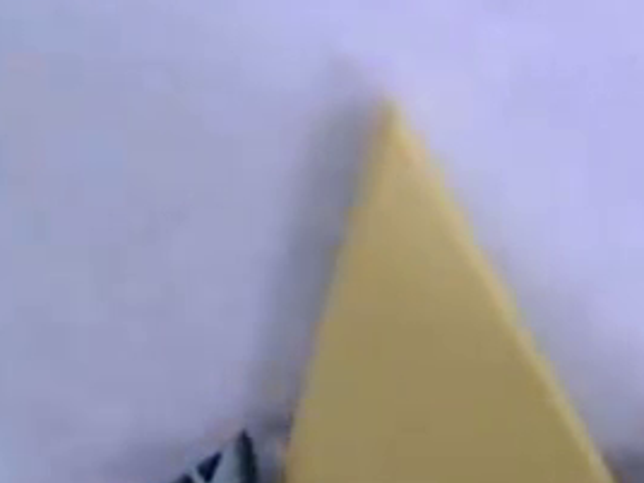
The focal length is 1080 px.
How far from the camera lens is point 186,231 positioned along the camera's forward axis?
107mm

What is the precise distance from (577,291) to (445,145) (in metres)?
0.021

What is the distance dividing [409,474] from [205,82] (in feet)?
0.145

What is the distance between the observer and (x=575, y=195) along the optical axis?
10.6 centimetres

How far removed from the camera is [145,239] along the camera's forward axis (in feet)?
0.352

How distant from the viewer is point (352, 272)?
0.345 feet

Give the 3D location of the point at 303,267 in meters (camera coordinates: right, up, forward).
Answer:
(-0.002, -0.003, 0.108)

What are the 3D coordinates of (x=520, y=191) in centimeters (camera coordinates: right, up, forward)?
(1.9, 0.5, 10.6)

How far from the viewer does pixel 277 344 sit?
0.111 m

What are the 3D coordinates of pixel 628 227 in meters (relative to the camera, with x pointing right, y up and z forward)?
(0.030, 0.001, 0.107)

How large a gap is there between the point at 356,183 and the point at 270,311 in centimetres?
1.6

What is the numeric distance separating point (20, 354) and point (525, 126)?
0.056m

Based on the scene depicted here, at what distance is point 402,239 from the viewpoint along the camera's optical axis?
104 mm

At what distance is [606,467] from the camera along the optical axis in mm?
116

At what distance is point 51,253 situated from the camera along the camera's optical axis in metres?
0.108

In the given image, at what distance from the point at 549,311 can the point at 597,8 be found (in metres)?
0.030

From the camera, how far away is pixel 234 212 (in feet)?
0.349

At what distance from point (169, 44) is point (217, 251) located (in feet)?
0.067
